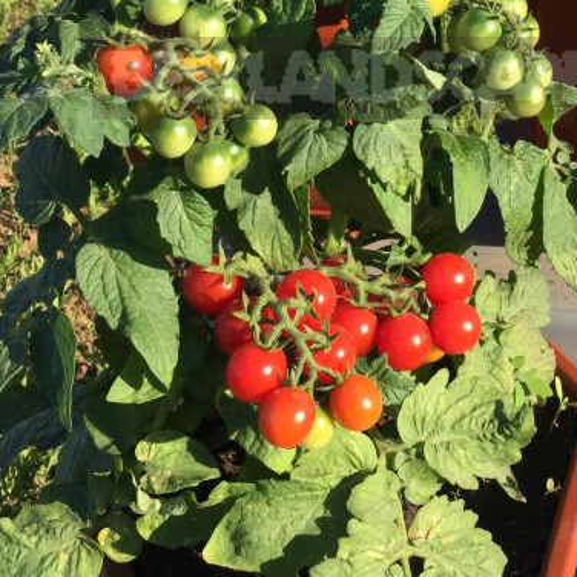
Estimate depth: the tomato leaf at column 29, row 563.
80.2 cm

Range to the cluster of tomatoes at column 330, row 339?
76.6 cm

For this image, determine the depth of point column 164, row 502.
79.9 cm

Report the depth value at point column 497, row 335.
87.6 cm

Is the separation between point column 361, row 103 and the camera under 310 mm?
no

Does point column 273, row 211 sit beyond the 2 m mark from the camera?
no

